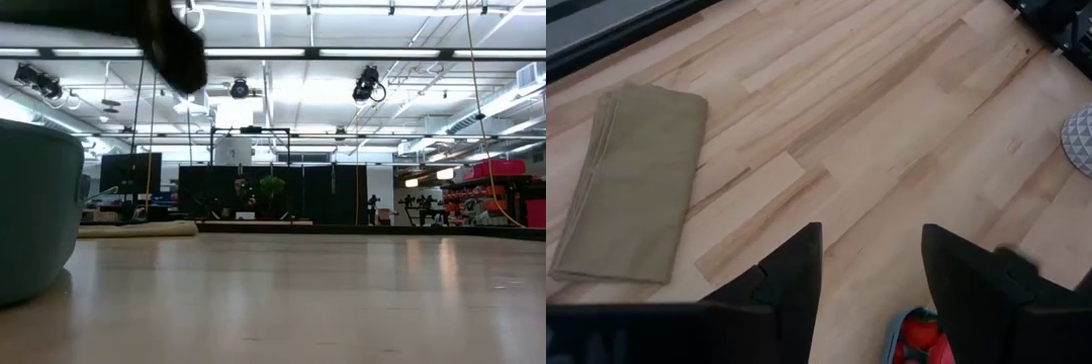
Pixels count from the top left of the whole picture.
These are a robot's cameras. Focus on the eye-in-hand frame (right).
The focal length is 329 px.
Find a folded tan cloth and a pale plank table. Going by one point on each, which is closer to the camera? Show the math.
Folded tan cloth: pixel (632, 192), depth ≈ 37.7 cm
Pale plank table: pixel (860, 111), depth ≈ 49.0 cm
Depths: 37.7 < 49.0
Closer to the camera: folded tan cloth
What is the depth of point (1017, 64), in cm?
59.1
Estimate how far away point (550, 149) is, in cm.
38.3
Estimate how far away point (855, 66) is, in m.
0.514
